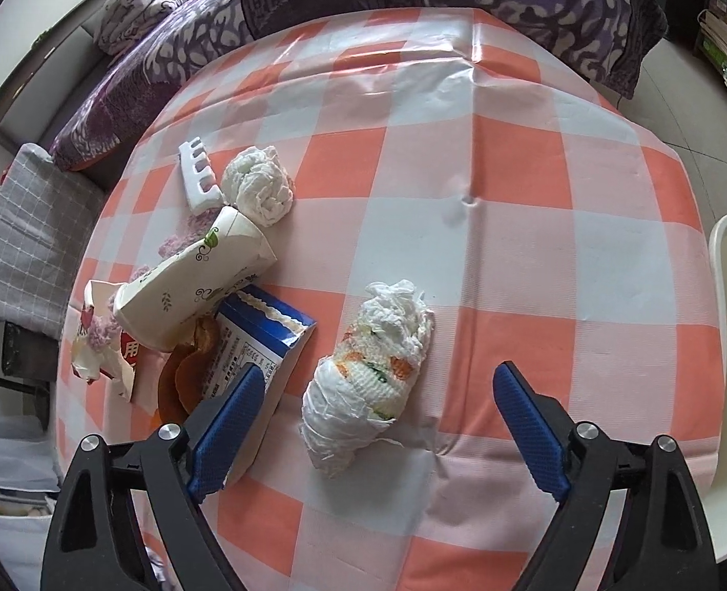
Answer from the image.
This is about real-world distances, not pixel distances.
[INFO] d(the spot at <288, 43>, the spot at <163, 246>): 27 centimetres
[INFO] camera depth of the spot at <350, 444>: 12 centimetres
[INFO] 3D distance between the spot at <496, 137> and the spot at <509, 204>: 4 centimetres
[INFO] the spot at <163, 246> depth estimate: 18 centimetres
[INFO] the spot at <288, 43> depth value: 27 centimetres
